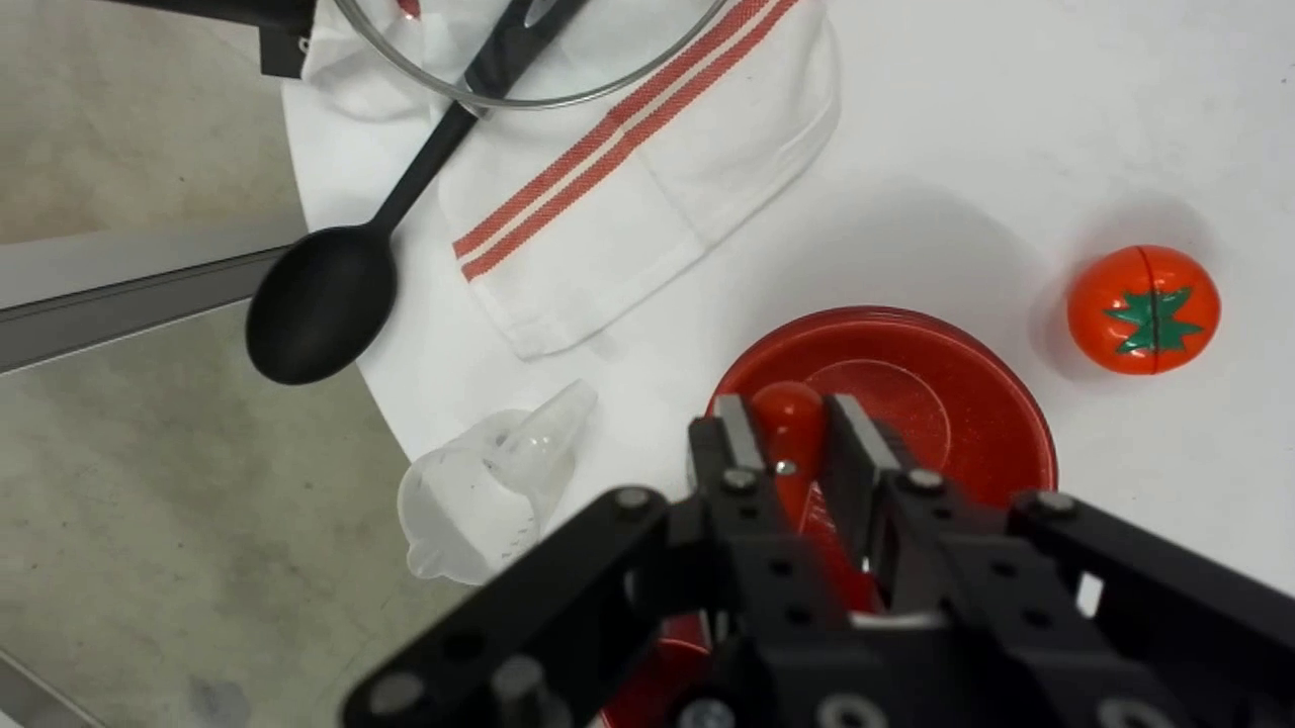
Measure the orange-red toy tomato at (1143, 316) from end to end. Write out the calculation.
True size ≈ 5.9 cm
Opposite edges: (1140, 245), (1146, 374)
Size in the image = √((1146 − 1140)² + (374 − 245)²) = 129 px
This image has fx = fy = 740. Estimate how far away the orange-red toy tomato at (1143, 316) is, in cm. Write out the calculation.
Distance = focal length × true size ÷ size in the image = 740 × 5.9 ÷ 129 = 33.8 cm
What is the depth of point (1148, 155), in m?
0.35
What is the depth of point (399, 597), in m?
1.81
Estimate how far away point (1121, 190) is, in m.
0.36
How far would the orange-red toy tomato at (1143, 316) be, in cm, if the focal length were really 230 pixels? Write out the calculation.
Distance = focal length × true size ÷ size in the image = 230 × 5.9 ÷ 129 = 10.5 cm
